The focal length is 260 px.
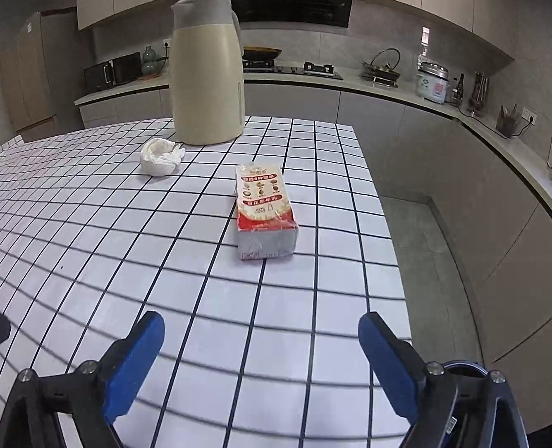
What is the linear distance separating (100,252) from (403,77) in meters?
2.226

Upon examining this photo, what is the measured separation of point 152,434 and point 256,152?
0.369 m

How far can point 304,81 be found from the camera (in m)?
1.350

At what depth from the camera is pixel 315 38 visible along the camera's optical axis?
1.552 meters

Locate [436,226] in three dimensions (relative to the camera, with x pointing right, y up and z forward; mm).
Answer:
(1180, 7, 1602)

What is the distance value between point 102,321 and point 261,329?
13.1 cm

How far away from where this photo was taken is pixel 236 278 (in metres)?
0.203

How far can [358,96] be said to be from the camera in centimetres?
134.6

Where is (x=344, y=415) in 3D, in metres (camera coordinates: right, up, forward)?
(0.046, -0.119, 0.123)

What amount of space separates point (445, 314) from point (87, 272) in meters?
1.463

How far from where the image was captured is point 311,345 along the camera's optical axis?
0.530 ft

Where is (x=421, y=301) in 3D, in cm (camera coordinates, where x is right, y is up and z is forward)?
(77.6, -38.9, 114.0)

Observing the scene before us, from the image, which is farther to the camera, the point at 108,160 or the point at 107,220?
the point at 108,160

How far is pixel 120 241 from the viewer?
229mm

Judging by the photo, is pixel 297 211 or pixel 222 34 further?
pixel 222 34

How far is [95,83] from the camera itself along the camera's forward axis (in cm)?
146.1

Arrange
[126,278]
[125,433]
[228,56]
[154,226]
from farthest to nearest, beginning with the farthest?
1. [228,56]
2. [154,226]
3. [126,278]
4. [125,433]

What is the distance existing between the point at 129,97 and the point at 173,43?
1603 mm

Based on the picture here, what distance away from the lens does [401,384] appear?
6.6 centimetres

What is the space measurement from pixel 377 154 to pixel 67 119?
2460 mm

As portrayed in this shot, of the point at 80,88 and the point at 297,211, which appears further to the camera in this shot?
the point at 80,88

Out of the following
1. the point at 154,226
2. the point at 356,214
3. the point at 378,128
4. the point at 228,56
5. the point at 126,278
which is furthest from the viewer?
the point at 378,128

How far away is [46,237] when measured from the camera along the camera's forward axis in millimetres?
229
